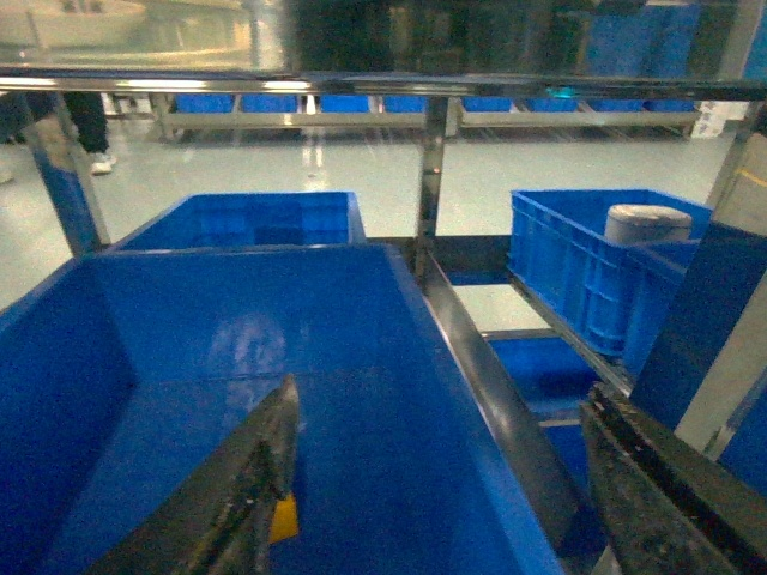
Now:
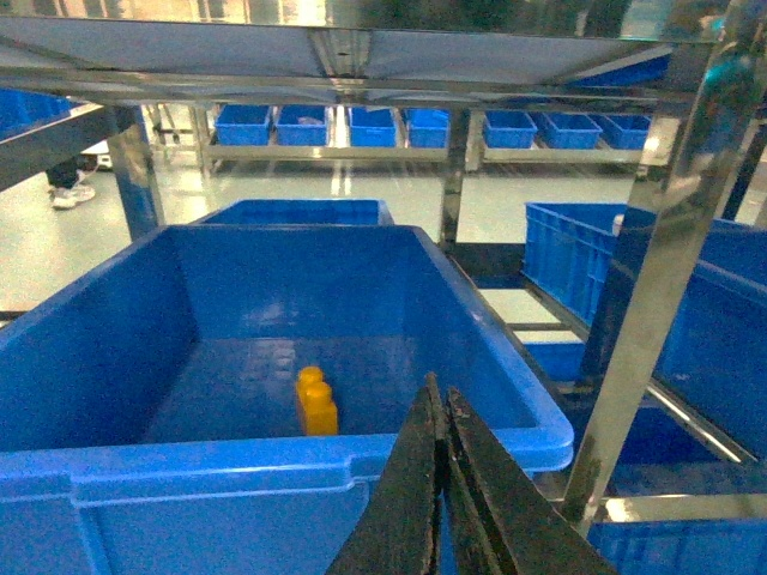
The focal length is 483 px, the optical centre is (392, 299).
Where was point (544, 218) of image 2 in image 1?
[533, 212]
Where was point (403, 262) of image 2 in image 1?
[375, 287]
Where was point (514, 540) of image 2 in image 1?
on the gripper
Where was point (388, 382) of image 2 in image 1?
[361, 438]
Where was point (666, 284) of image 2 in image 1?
[733, 402]
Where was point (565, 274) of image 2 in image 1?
[556, 278]
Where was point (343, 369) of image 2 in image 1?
[308, 420]
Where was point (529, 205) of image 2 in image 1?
[515, 194]
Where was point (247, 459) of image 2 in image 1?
out of view
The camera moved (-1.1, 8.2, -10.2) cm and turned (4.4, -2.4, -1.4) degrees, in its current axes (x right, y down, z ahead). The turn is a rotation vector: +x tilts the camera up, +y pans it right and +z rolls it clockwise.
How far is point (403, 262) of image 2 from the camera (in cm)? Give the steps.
In image 1: (375, 287)
Lens distortion: small
With the camera's turn undone = (375, 287) rotated by (-4.4, 2.4, 1.4) degrees = (395, 324)
Parallax in y = 324 - 262 = 62 px
Pixels from centre = 324 - 299 = 25 px
Depth = (focal length × move down - pixels from centre × move ahead) / parallax = (483 × 8.2 - 25 × (-10.2)) / 62 = (3960.6 - (-255)) / 62 = 4215.6 / 62 = 68.0 cm
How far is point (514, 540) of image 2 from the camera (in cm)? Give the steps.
In image 1: it moves with the camera, so can't triangulate
Depth ≈ 6.3 cm
